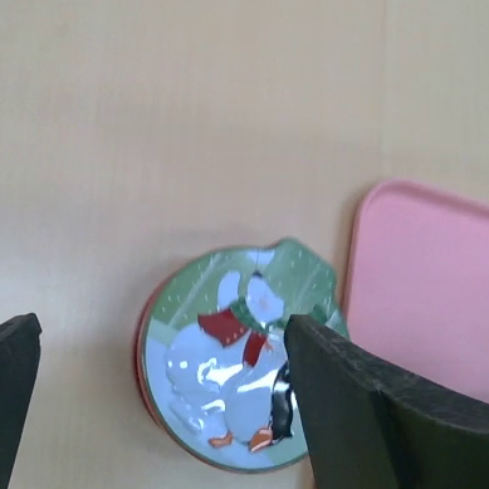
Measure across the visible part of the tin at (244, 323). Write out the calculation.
True span ≈ 11.5 cm
Edges: (199, 458), (270, 246)
Span in the image = sqrt((270 - 199)^2 + (458 - 246)^2) = 224 px
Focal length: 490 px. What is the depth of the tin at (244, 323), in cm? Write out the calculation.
Distance = focal length * true span / span in the image = 490 * 11.5 / 224 = 25.2 cm
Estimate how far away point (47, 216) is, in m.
0.279
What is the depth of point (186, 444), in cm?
23.2
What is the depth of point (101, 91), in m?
0.297
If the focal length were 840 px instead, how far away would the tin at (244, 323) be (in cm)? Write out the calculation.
Distance = focal length * true span / span in the image = 840 * 11.5 / 224 = 43.1 cm
